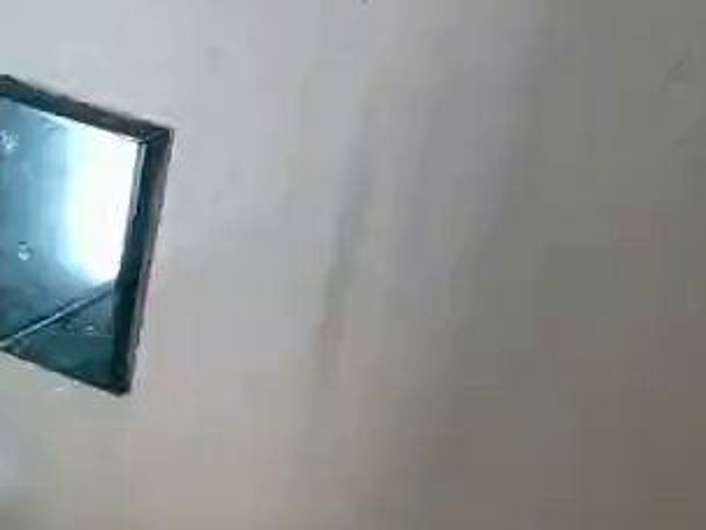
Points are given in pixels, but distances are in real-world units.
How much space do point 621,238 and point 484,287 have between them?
0.094m

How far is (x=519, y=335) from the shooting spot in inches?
23.20

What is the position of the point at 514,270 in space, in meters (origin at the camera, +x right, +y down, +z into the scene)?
(0.105, 0.004, 0.578)

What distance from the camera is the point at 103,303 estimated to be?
0.665 metres

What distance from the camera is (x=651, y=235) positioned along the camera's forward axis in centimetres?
54.5

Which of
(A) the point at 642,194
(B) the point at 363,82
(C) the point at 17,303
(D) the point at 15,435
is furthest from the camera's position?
(D) the point at 15,435

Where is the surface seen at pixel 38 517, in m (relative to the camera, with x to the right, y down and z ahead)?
(-0.259, 0.209, 0.761)

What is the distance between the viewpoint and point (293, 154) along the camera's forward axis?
60.3 centimetres

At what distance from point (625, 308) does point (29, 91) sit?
1.417 ft

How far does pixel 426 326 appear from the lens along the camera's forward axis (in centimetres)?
60.8

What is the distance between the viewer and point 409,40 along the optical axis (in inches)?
21.99

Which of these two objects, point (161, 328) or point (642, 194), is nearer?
point (642, 194)

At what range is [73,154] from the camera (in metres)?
0.637

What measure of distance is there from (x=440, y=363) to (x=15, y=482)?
1.255ft

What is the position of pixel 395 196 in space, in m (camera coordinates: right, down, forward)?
(0.029, -0.044, 0.589)

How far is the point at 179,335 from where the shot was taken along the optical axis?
2.199ft

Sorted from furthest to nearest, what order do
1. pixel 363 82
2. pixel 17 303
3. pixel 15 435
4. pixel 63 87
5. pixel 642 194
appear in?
pixel 15 435
pixel 17 303
pixel 63 87
pixel 363 82
pixel 642 194

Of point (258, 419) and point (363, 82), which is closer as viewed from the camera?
point (363, 82)

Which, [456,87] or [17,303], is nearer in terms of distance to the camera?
[456,87]

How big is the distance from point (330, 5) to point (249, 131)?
0.100 meters

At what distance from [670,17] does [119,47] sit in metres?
0.357

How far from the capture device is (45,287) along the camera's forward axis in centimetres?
67.5

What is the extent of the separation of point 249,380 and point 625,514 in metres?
0.283
